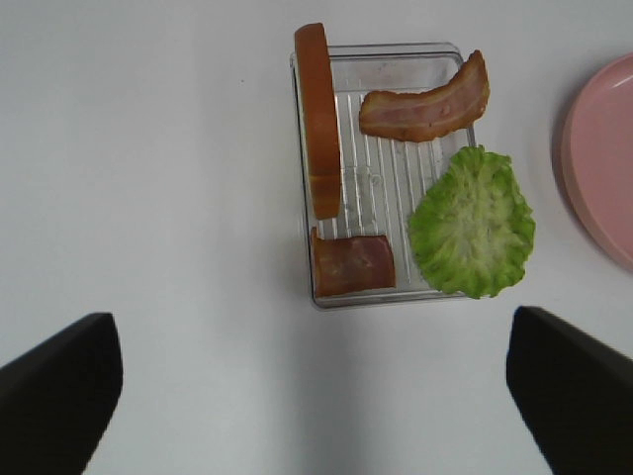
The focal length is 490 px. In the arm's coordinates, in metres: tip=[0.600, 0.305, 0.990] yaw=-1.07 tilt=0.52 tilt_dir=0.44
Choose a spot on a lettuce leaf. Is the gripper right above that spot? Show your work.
Lettuce leaf: pixel (471, 227)
Spot straight below the gripper: (294, 308)
Gap right in the image ≈ 0.128 m
Gap up in the image ≈ 0.062 m
Image right, in the arm's axes = (cos(yaw), sin(yaw)) = (cos(-1.07), sin(-1.07)) = (0.480, -0.877)
Image up, in the arm's axes = (-sin(yaw), cos(yaw)) = (0.877, 0.480)
Move = gap right · image right + gap up · image up = 0.128 · (0.480, -0.877) + 0.062 · (0.877, 0.480) = (0.116, -0.082) m
Goal = tip + move = (0.600, 0.305) + (0.116, -0.082) = (0.716, 0.223) m
Distance to move = √(0.116² + (-0.082)²) = 0.142 m
Lined up (within 0.02 m)? 0.142 ≥ 0.02, so no
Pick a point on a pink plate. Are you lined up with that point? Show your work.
Pink plate: pixel (596, 147)
Spot straight below the gripper: (294, 308)
Gap right in the image ≈ 0.257 m
Gap up in the image ≈ 0.140 m
Image right, in the arm's axes = (cos(yaw), sin(yaw)) = (cos(-1.07), sin(-1.07)) = (0.480, -0.877)
Image up, in the arm's axes = (-sin(yaw), cos(yaw)) = (0.877, 0.480)
Move = gap right · image right + gap up · image up = 0.257 · (0.480, -0.877) + 0.140 · (0.877, 0.480) = (0.246, -0.158) m
Goal = tip + move = (0.600, 0.305) + (0.246, -0.158) = (0.846, 0.147) m
Distance to move = √(0.246² + (-0.158)²) = 0.292 m
Lined up (within 0.02 m)? 0.292 ≥ 0.02, so no
